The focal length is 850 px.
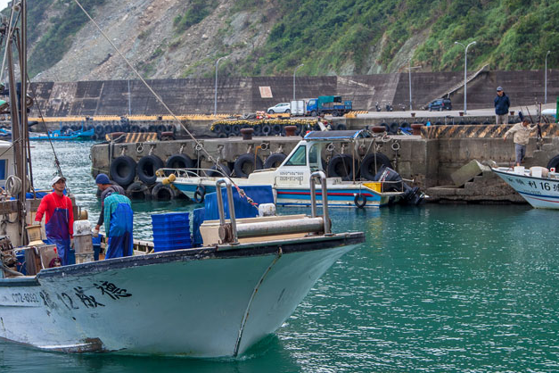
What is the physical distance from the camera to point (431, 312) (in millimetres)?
14315

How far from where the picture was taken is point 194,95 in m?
72.7

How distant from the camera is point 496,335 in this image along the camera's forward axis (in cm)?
1296

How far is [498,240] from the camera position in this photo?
21.7 m

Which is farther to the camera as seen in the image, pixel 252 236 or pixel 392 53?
pixel 392 53

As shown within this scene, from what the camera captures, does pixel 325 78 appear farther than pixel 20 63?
Yes

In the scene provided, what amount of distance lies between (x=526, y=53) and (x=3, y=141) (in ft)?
159

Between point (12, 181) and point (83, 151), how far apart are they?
161ft

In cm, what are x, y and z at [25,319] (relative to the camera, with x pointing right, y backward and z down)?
(-353, -1174, 185)

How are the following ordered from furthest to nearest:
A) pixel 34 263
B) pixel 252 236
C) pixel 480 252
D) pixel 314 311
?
1. pixel 480 252
2. pixel 314 311
3. pixel 34 263
4. pixel 252 236

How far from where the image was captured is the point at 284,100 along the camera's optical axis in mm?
68160

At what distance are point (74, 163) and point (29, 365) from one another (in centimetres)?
4014

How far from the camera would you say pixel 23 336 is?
11990 millimetres

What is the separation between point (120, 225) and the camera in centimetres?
1092

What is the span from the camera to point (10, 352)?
11.9 metres

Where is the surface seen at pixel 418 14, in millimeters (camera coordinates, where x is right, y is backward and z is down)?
(12162, -75666, -15007)

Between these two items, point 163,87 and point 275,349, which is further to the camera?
point 163,87

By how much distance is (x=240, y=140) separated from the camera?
34.0m

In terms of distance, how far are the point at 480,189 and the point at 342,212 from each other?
542cm

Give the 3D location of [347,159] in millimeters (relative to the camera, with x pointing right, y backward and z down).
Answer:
(2419, -30665, -968)

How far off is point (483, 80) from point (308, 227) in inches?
1905

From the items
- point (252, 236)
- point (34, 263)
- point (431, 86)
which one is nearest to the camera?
point (252, 236)

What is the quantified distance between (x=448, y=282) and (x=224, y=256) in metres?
8.02
